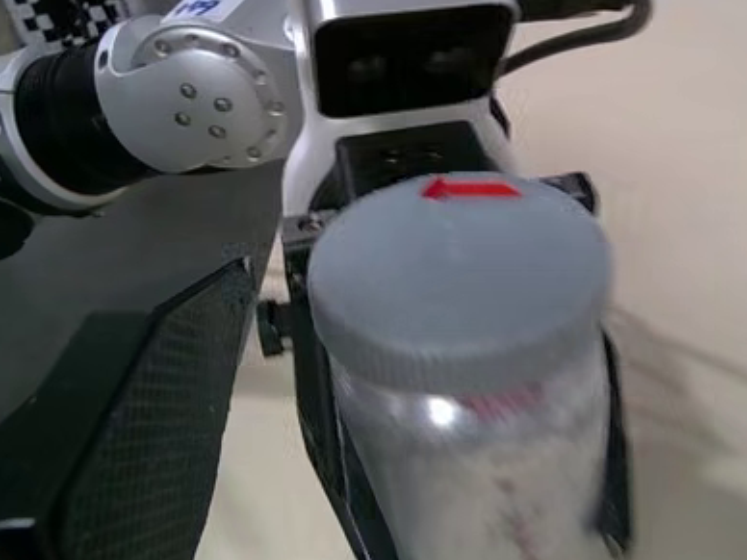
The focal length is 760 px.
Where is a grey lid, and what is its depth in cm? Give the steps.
Position in the image: (453, 293)
Edge pixels: (309, 283), (607, 283)
Span in the image = 607 - 309 = 298 px
Actual span ≈ 4.3 cm
Distance from the camera = focal length × actual span / span in the image = 760 × 4.3 / 298 = 11.0 cm
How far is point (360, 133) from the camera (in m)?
0.183
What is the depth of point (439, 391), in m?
0.098
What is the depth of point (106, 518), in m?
0.061
